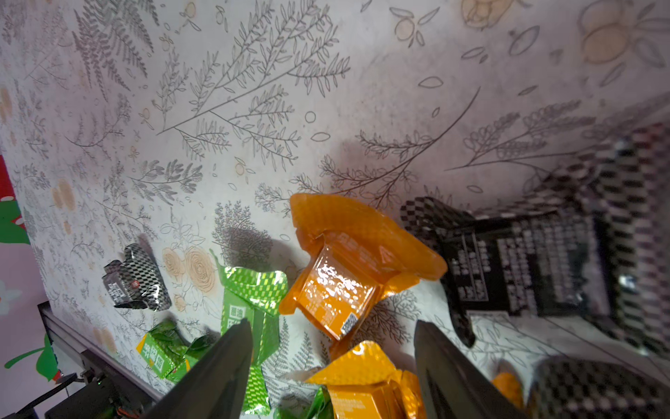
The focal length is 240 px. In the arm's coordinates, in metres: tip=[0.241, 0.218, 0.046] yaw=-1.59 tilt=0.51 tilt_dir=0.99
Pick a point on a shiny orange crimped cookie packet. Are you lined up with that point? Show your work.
Shiny orange crimped cookie packet: at (368, 261)
Going straight down, the gripper lands at: (353, 304)
Error right in the image ≈ 0.006 m
Error up in the image ≈ 0.021 m
Image right, in the arm's axes = (cos(yaw), sin(yaw)) = (cos(-1.59), sin(-1.59)) = (-0.019, -1.000)
Image up, in the arm's axes = (-sin(yaw), cos(yaw)) = (1.000, -0.019)
Move = error right × image right + error up × image up = 0.006 × (-0.019, -1.000) + 0.021 × (1.000, -0.019) = (0.021, -0.006) m
Target = tip + move = (0.241, 0.218) + (0.021, -0.006) = (0.262, 0.212) m
Distance to move = √(0.021² + (-0.006)²) = 0.022 m
Lined up (within 0.02 m)? 0.022 ≥ 0.02, so no
